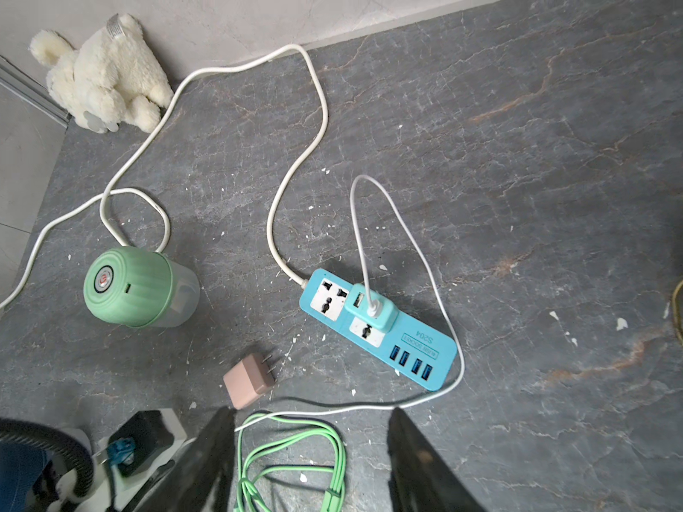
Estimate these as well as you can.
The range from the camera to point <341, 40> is 0.454 meters.
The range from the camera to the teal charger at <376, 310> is 0.235 meters.
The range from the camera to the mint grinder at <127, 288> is 0.280 meters.
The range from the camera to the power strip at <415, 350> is 0.276 meters.
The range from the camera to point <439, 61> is 0.393 meters.
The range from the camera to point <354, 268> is 0.344 meters.
